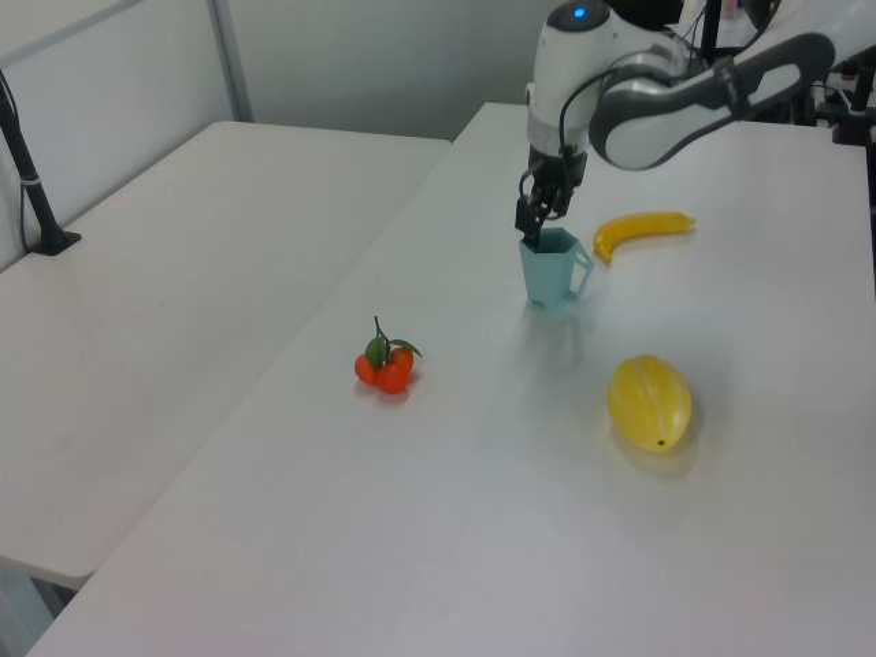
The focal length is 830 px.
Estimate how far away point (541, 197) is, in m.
1.127
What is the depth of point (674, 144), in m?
0.914
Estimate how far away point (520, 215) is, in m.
1.136
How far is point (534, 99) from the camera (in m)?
1.032
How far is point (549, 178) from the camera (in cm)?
110.1
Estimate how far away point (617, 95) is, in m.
0.916
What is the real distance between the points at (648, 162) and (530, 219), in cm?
22.9
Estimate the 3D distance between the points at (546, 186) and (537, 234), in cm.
8.5
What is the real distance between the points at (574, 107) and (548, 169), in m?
0.106
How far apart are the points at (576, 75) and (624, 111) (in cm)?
9.4
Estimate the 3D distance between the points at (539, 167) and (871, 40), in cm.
40.5
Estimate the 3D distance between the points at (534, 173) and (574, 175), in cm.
5.2
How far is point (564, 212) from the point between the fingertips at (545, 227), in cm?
3.8
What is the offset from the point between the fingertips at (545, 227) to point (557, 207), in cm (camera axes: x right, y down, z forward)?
1.9, -3.2, 0.9
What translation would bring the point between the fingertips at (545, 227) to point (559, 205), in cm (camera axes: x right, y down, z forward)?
2.1, -3.3, 0.6
